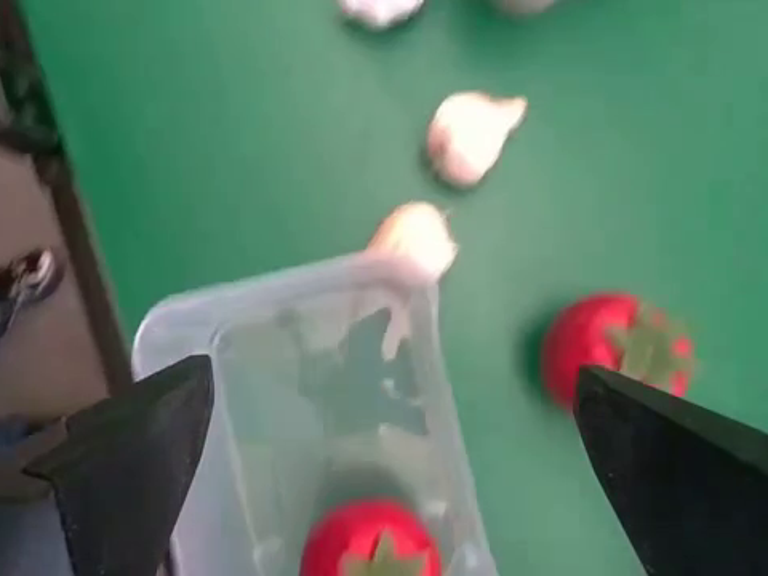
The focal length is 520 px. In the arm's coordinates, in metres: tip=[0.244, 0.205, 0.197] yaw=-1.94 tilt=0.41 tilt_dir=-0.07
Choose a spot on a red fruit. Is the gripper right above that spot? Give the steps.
Red fruit: pixel (372, 541)
Spot straight below the gripper: (411, 335)
Error right in the picture ≈ -0.018 m
Error up in the picture ≈ -0.094 m
Picture right, in the arm's axes = (cos(yaw), sin(yaw)) = (cos(-1.94), sin(-1.94)) = (-0.361, -0.933)
Picture up, in the arm's axes = (-sin(yaw), cos(yaw)) = (0.933, -0.361)
Move = error right × picture right + error up × picture up = -0.018 × (-0.361, -0.933) + (-0.094) × (0.933, -0.361) = (-0.081, 0.051) m
Goal = tip + move = (0.244, 0.205) + (-0.081, 0.051) = (0.163, 0.256) m
Length of the move = √((-0.081)² + 0.051²) = 0.096 m
Lined up (within 0.02 m)? 0.096 ≥ 0.02, so no
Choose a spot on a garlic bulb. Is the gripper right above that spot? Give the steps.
Garlic bulb: pixel (474, 122)
Spot straight below the gripper: (411, 335)
Error right in the picture ≈ 0.034 m
Error up in the picture ≈ 0.117 m
Picture right, in the arm's axes = (cos(yaw), sin(yaw)) = (cos(-1.94), sin(-1.94)) = (-0.361, -0.933)
Picture up, in the arm's axes = (-sin(yaw), cos(yaw)) = (0.933, -0.361)
Move = error right × picture right + error up × picture up = 0.034 × (-0.361, -0.933) + 0.117 × (0.933, -0.361) = (0.097, -0.074) m
Goal = tip + move = (0.244, 0.205) + (0.097, -0.074) = (0.341, 0.131) m
Length of the move = √(0.097² + (-0.074)²) = 0.122 m
Lined up (within 0.02 m)? 0.122 ≥ 0.02, so no
